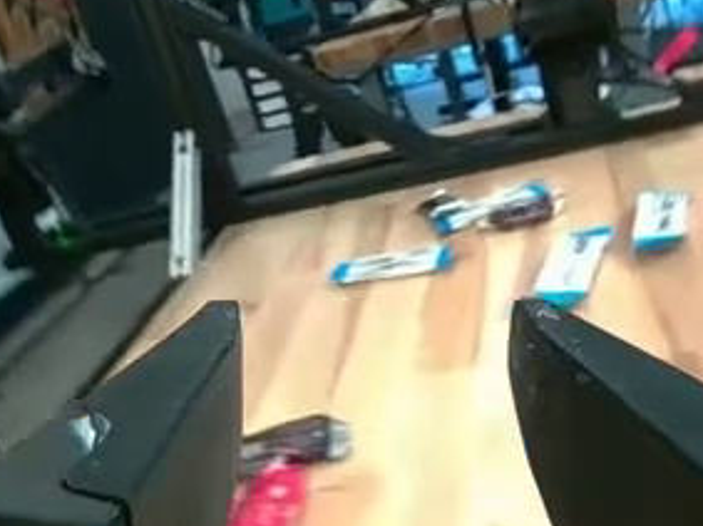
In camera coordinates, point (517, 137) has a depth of 756 millimeters.
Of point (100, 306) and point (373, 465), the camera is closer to point (373, 465).
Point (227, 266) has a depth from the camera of 726 millimeters.
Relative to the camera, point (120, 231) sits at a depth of 867 millimeters.
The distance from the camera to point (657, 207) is 558 millimeters.
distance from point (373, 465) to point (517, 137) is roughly 432 millimeters
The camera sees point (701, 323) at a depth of 438 millimeters.
